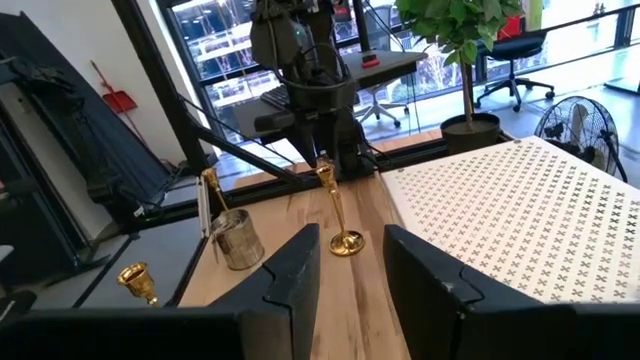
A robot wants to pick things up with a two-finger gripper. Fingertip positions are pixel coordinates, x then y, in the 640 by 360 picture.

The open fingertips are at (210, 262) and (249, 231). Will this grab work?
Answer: No

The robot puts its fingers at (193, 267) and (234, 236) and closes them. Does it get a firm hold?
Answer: No

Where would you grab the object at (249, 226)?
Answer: [[212, 244], [256, 223]]

